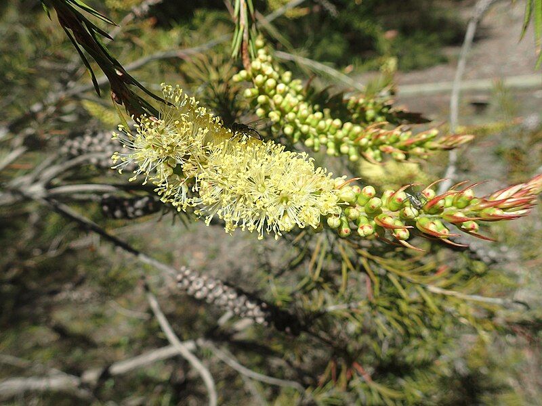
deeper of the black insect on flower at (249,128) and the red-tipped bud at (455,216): black insect on flower
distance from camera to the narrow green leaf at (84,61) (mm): 104
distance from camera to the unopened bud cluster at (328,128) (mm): 146
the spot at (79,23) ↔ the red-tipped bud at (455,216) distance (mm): 100
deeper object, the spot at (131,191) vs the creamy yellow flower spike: spot at (131,191)
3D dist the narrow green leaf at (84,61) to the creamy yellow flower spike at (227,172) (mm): 44
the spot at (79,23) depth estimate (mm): 106
